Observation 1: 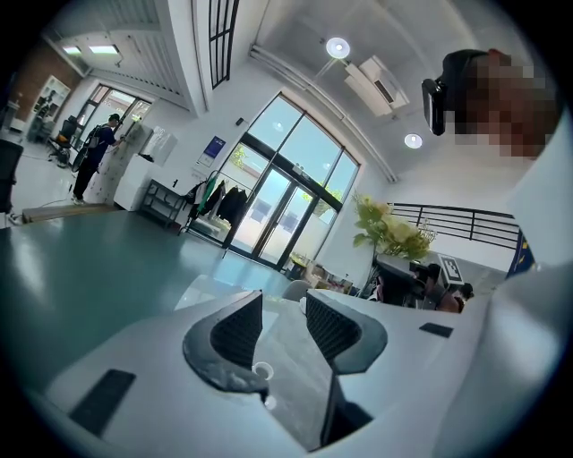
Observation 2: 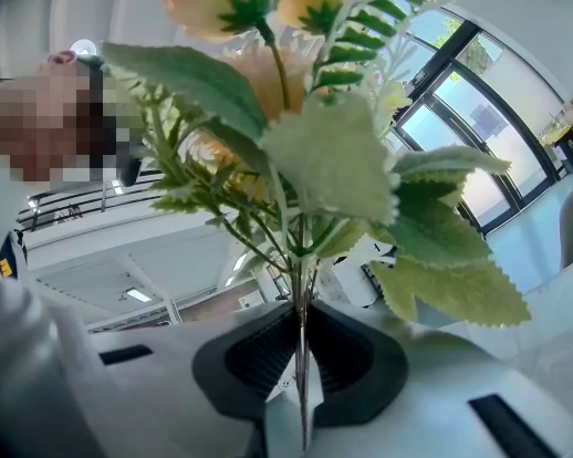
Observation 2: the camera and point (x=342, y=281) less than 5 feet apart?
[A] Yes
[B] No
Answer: [B]
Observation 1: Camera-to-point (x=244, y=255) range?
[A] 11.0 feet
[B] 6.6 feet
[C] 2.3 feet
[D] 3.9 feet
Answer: [A]
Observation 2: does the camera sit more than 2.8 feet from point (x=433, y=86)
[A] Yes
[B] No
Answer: [A]
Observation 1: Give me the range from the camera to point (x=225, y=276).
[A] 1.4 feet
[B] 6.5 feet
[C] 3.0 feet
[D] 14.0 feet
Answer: [B]
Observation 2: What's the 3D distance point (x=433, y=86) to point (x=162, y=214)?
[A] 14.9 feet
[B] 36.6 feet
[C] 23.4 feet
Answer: [A]
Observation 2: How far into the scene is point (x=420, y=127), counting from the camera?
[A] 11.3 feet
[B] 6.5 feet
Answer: [B]
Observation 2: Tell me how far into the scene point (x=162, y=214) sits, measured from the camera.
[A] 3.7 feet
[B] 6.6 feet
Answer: [B]
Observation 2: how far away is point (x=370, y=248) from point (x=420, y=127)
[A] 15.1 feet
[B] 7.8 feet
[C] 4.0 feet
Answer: [B]
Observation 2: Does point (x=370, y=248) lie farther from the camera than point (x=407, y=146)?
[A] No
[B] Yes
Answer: [B]
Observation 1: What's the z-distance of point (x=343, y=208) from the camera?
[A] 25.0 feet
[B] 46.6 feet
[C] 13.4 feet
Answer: [C]
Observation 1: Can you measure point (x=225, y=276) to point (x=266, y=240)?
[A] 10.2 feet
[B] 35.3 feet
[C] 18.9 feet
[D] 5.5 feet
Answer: [D]
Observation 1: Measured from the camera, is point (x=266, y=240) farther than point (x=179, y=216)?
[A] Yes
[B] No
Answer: [A]
